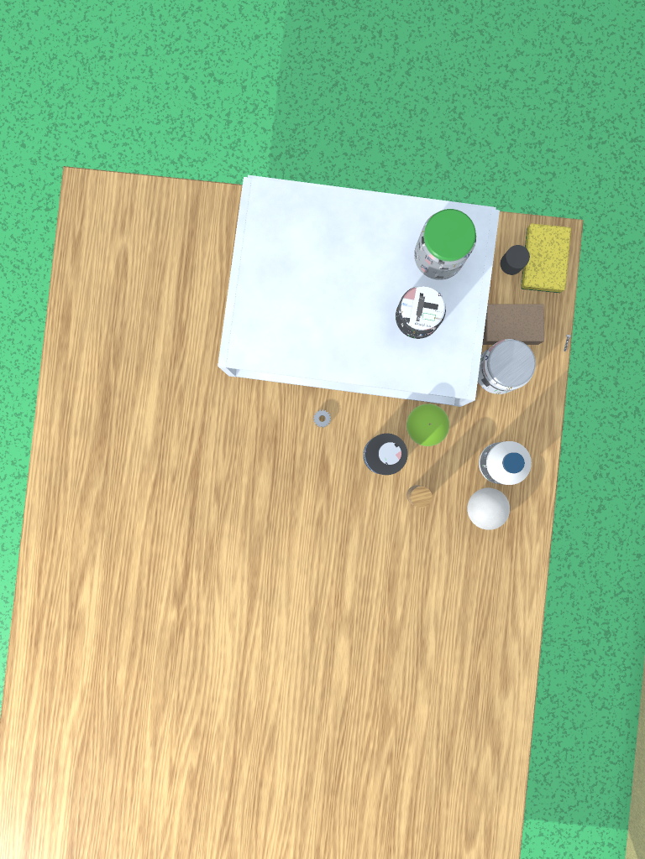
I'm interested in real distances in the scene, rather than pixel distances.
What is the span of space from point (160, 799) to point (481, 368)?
0.822 meters

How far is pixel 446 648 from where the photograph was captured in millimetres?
1720

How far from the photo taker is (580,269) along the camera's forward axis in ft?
7.880

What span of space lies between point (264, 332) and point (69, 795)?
781mm

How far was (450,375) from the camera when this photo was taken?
156.0 cm

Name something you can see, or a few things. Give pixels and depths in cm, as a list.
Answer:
- jar [420, 311]: 146.6 cm

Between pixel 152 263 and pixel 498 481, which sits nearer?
pixel 498 481

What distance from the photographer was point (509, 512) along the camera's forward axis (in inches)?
66.44

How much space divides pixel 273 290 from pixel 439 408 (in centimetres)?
32.0

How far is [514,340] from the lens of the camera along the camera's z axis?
1603 mm

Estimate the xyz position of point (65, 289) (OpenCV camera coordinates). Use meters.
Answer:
(-0.402, -0.218, 1.742)

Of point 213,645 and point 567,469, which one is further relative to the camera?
point 567,469

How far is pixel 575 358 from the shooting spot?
7.860ft

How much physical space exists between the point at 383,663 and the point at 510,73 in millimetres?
1368

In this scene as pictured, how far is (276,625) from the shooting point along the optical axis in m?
1.723

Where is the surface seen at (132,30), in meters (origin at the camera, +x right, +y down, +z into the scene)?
(-0.414, -0.869, 2.426)

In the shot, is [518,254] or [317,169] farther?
[317,169]

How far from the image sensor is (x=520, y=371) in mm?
1602
